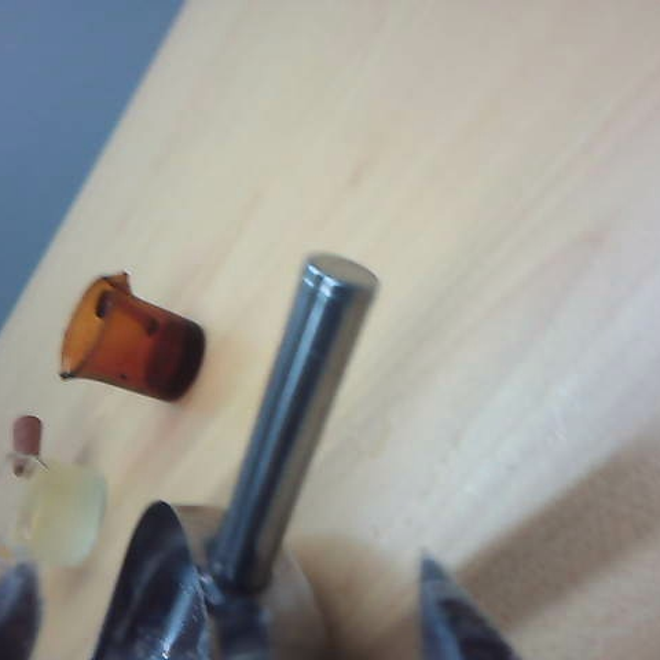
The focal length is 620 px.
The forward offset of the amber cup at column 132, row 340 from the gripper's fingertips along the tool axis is 21.3 cm.
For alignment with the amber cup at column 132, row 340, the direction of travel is left.
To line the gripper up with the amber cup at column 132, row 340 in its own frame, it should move 7.7 cm left and 9.6 cm down.
